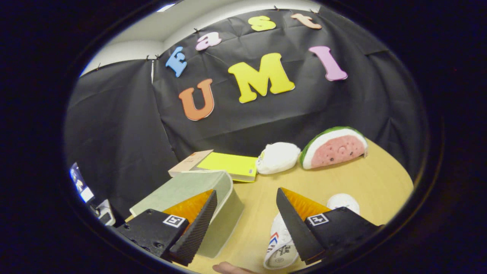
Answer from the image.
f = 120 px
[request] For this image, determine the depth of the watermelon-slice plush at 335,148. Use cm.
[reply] 35 cm
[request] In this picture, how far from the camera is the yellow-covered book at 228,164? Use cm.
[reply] 51 cm
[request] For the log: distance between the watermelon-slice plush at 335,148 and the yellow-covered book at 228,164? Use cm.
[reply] 43 cm
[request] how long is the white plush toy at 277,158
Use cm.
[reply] 19 cm
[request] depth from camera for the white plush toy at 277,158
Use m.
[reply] 0.44 m
